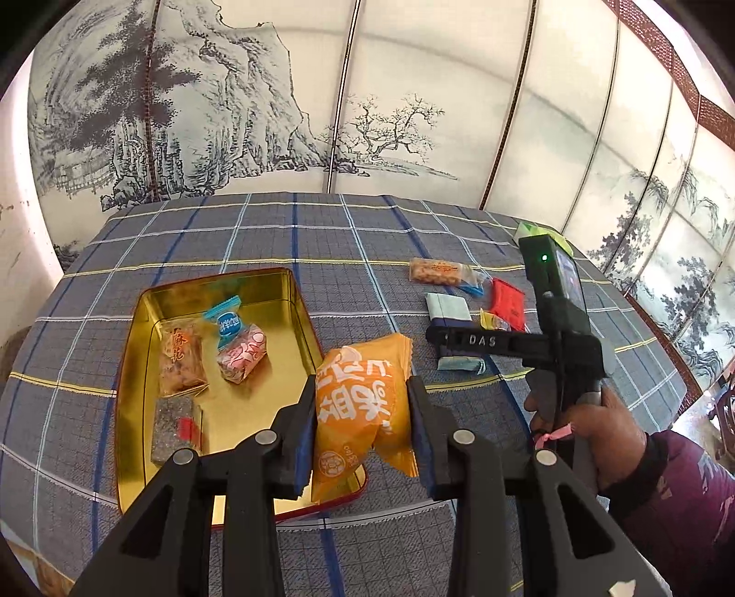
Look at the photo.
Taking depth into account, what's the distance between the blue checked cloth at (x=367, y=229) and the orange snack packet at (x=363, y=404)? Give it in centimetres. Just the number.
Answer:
45.0
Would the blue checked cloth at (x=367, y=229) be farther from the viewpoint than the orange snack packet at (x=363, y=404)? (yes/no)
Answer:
Yes
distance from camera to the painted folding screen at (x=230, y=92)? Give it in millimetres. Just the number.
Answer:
457
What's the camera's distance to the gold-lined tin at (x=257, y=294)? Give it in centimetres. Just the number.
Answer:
30.5
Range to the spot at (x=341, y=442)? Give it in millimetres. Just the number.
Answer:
82
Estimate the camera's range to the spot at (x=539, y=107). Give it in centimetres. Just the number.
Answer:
59.0
